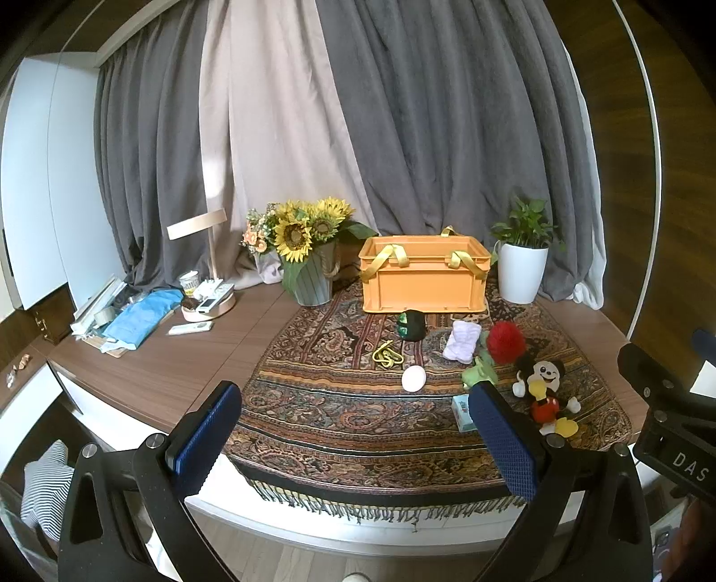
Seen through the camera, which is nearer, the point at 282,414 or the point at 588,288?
the point at 282,414

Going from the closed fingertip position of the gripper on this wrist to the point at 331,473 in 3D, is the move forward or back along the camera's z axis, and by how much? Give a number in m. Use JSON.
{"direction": "forward", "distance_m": 0.165}

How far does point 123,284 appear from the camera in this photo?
0.86 meters

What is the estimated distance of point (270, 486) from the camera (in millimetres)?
314

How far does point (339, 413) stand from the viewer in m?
0.39

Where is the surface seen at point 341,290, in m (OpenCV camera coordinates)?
(-0.038, -0.038, 0.784)

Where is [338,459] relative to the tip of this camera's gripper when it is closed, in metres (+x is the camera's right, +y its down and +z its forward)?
(-0.022, 0.164, 0.184)

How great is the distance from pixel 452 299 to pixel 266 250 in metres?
0.44

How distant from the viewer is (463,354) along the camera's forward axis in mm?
439

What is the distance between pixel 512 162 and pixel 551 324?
0.42 m

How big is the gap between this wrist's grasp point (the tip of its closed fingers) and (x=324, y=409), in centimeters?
29.6

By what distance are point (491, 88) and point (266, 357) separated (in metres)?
0.87

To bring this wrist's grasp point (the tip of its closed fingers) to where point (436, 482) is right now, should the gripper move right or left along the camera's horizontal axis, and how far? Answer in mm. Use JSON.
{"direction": "right", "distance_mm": 98}

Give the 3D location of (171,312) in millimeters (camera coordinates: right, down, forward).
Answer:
(-599, 27, 755)

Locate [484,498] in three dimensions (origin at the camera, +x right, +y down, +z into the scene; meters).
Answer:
(0.154, 0.230, 0.239)

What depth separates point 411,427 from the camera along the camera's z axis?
0.35 metres

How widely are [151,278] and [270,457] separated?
1.01m

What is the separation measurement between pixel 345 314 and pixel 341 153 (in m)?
0.45

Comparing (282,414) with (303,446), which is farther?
(282,414)

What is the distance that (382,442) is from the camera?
0.33 m

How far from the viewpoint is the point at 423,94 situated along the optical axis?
0.56 m

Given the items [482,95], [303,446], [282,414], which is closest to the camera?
[303,446]

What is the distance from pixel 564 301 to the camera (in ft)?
1.98

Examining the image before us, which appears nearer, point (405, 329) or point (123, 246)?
point (405, 329)

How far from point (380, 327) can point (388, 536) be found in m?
0.42

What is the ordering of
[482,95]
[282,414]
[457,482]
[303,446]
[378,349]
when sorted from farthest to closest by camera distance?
[482,95] → [378,349] → [282,414] → [303,446] → [457,482]

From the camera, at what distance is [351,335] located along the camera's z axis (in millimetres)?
571
